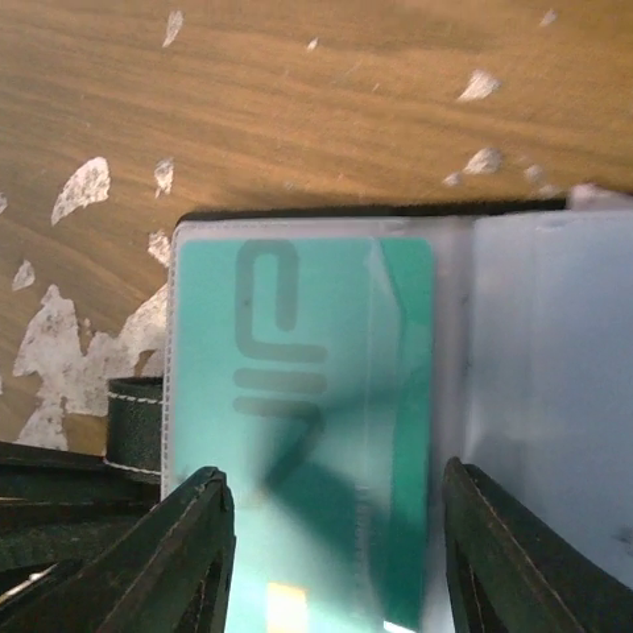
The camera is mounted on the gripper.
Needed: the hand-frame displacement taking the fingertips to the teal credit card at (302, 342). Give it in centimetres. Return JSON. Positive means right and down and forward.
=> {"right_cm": -0.7, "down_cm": -2.2, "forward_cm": 1.9}
